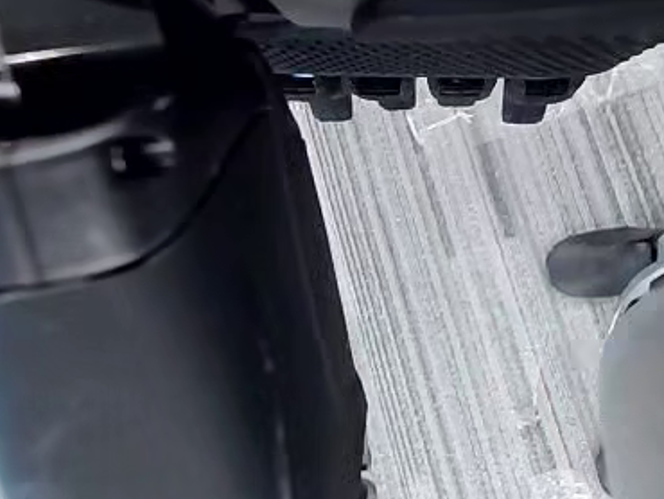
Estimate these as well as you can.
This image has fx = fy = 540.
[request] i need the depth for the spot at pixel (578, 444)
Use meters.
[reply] Estimated at 0.533 m.
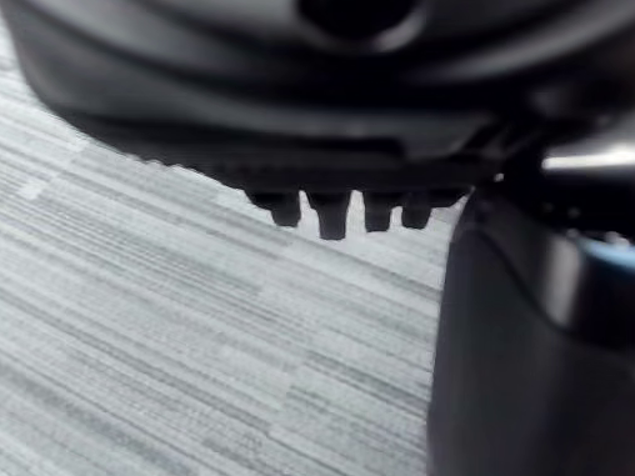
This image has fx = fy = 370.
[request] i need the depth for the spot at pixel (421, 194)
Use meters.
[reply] Estimated at 0.063 m.
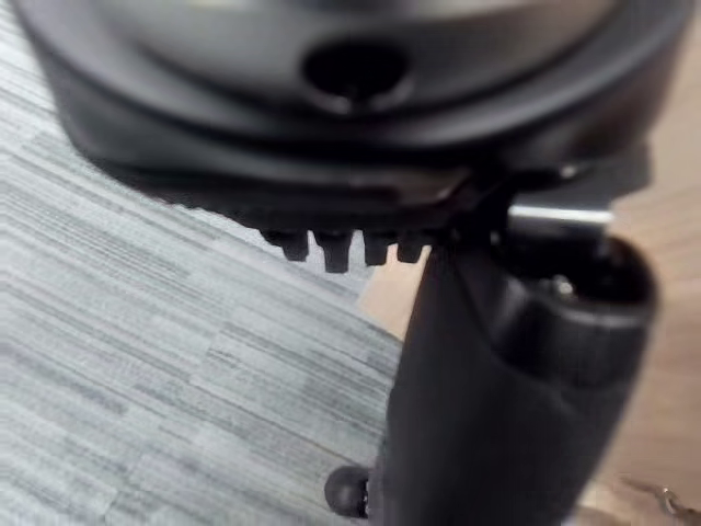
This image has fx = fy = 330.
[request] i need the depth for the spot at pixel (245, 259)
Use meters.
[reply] Estimated at 0.533 m.
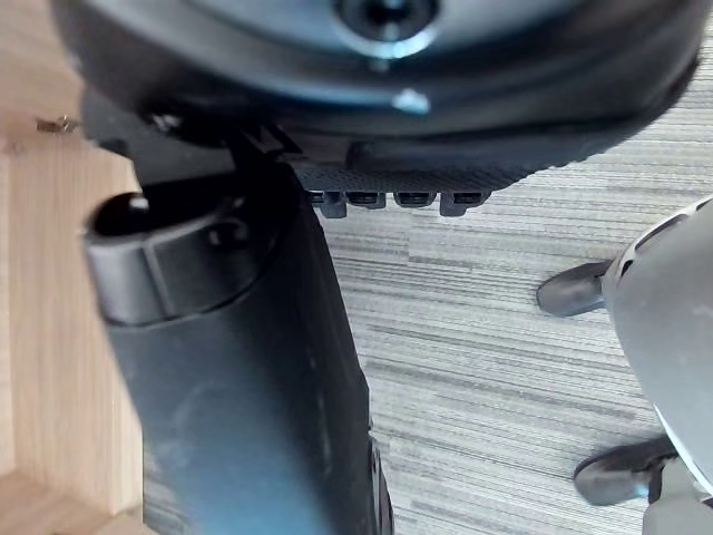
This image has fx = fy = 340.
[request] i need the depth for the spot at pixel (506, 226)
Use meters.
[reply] Estimated at 0.531 m.
